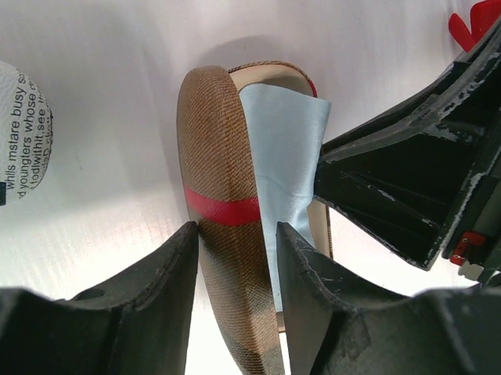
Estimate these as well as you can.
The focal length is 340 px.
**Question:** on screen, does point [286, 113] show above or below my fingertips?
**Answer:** Above.

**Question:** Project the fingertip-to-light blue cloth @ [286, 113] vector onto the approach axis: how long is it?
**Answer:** About 2.2 inches.

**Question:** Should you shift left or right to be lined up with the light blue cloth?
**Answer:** Right.

